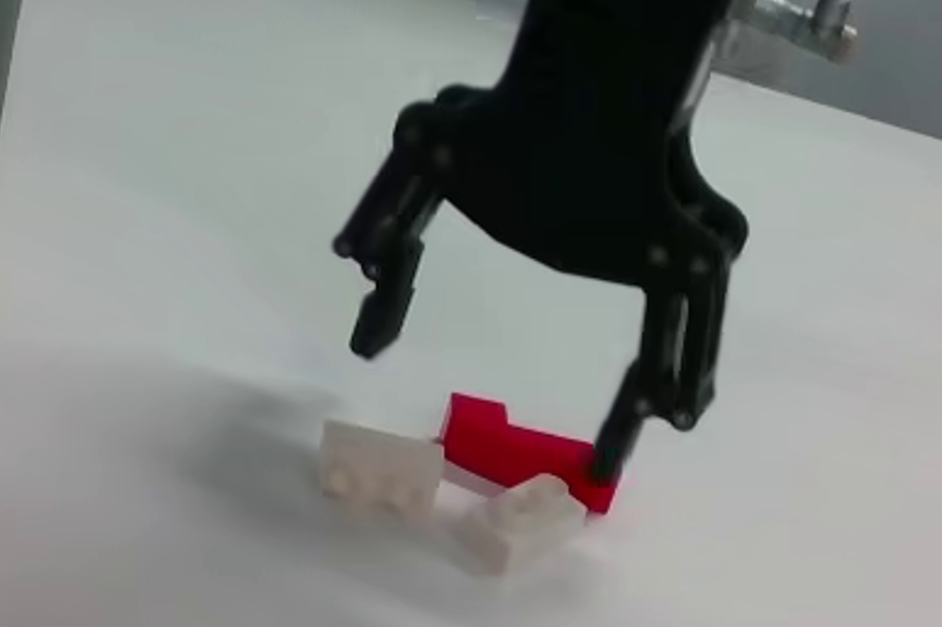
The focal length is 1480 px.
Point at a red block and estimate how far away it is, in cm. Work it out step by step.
Pixel: (516, 442)
Endpoints: (447, 423), (613, 495)
Size in pixels = √((613 − 447)² + (495 − 423)²) = 181 px
Real size ≈ 4.7 cm
Depth = focal length × real size / size in pixels = 1480 × 4.7 / 181 = 38.4 cm
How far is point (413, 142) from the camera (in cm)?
36.0
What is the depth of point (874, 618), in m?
0.383
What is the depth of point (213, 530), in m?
0.359
